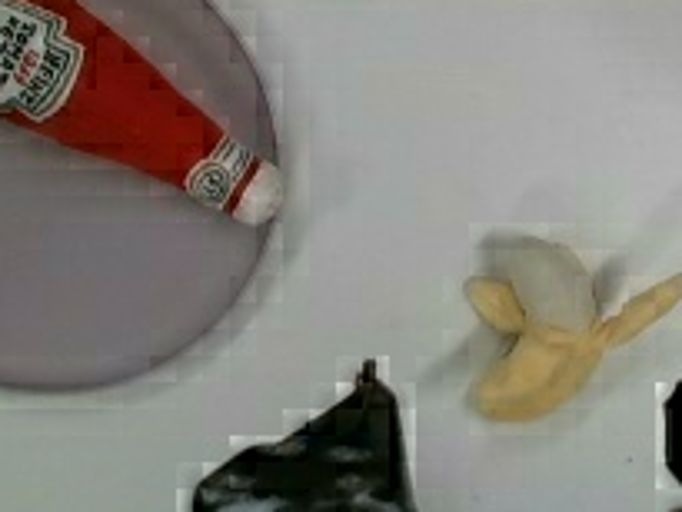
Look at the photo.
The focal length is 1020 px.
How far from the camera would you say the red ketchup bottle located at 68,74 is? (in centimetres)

The depth is 52.7 cm.

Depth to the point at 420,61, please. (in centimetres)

Looks like 56.6 cm.

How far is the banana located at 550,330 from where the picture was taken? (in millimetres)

About 548 mm.

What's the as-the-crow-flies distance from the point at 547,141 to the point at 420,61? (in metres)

Looks like 0.083 m.

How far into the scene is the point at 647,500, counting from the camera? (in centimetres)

Close to 56.8 cm.

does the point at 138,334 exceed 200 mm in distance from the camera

Yes.

